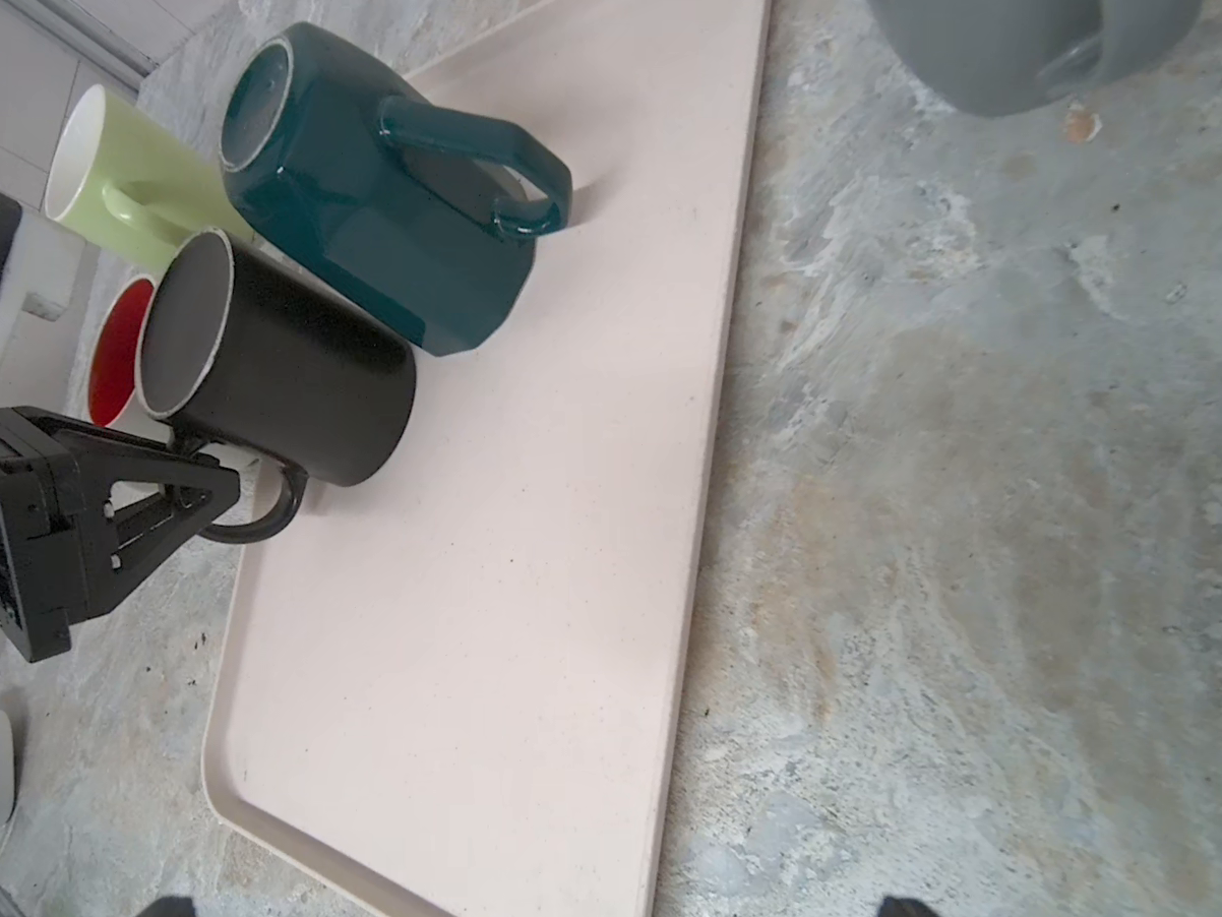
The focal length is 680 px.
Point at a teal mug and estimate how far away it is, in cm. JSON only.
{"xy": [371, 217], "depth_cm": 25.9}
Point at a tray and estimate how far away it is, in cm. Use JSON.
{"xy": [487, 684], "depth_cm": 28.2}
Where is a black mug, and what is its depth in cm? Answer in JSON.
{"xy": [287, 377], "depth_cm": 29.6}
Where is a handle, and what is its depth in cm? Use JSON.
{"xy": [291, 506], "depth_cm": 34.7}
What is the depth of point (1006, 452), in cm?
18.8
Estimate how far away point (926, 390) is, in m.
0.204
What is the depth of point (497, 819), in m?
0.266
